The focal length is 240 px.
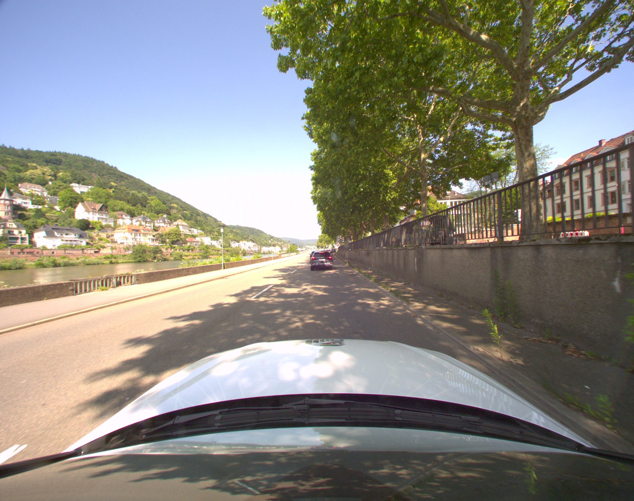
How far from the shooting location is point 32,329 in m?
5.45

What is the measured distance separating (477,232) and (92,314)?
10.2 m

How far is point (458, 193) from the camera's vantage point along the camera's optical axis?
190 feet

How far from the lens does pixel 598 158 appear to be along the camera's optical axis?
296cm

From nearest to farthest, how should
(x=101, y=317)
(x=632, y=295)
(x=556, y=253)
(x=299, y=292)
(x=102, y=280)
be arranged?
(x=632, y=295) → (x=556, y=253) → (x=101, y=317) → (x=299, y=292) → (x=102, y=280)

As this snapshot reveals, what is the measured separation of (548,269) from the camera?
11.4 ft

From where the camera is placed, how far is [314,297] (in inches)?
305

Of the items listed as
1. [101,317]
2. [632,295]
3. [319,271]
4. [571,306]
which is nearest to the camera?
[632,295]

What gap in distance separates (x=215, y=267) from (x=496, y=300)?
21251 millimetres

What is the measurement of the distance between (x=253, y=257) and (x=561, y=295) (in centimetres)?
3821

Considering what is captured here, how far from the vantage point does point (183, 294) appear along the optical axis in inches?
380

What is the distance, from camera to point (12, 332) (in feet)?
17.2

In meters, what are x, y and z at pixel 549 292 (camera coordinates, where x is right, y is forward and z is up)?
(3.34, 3.47, -0.63)

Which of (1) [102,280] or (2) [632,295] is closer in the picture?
(2) [632,295]

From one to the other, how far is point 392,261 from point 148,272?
43.7 feet

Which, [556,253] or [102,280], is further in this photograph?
[102,280]

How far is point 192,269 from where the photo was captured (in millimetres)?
17629

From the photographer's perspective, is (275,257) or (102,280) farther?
(275,257)

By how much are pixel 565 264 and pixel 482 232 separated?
2.08 metres

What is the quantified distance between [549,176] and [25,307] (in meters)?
13.4

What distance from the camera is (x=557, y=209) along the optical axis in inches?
138

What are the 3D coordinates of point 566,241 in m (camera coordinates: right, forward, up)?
(3.26, 3.16, 0.10)

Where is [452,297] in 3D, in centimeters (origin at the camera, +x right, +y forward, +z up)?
(340, 616, -124)
